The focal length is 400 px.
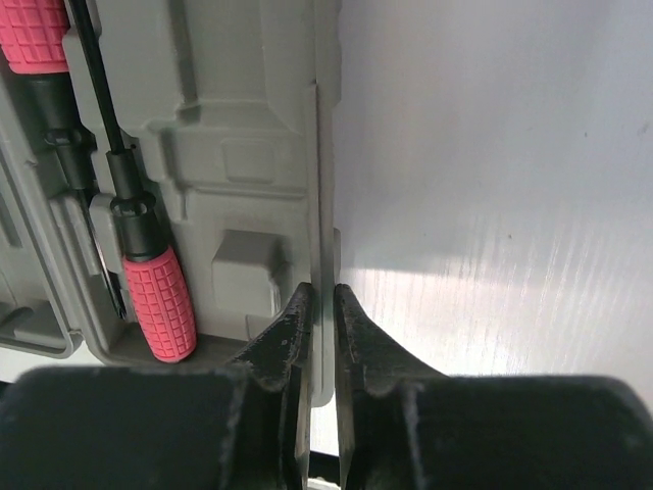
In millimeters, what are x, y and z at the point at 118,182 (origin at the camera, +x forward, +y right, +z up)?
(141, -75, 22)

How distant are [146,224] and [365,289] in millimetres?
89

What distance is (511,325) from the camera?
157mm

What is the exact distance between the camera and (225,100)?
12.9 centimetres

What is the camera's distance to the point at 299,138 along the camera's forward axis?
128mm

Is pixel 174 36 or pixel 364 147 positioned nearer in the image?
pixel 174 36

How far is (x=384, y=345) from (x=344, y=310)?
0.025 meters

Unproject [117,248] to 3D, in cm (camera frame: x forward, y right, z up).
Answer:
(15.8, -8.4, -0.1)

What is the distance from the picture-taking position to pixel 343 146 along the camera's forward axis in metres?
0.141

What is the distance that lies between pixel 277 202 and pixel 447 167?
0.060m

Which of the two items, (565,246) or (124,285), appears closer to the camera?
(565,246)

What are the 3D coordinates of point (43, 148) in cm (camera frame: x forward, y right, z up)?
(14.4, -10.5, 3.5)

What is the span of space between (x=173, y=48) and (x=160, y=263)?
78 millimetres

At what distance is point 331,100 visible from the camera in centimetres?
11.4

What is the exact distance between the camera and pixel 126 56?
12.3 cm

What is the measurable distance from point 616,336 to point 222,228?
0.509 feet

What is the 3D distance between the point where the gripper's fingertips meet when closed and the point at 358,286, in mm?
21

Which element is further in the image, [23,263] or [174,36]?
[23,263]

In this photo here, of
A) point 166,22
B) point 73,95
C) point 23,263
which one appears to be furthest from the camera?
point 23,263

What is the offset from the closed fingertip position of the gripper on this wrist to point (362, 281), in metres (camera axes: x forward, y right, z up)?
(0.014, 0.015, 0.002)

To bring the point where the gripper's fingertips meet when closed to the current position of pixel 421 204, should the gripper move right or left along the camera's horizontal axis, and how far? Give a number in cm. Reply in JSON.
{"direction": "right", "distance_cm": 3.5}

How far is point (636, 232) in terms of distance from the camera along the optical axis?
131 mm

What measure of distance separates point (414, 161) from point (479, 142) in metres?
0.021

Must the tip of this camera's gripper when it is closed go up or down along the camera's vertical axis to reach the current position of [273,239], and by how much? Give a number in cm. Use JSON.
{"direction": "up", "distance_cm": 1.9}

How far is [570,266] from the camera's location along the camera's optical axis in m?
0.141

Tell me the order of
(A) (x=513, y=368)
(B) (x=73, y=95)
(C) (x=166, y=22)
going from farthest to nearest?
(A) (x=513, y=368)
(B) (x=73, y=95)
(C) (x=166, y=22)

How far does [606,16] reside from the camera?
0.108m
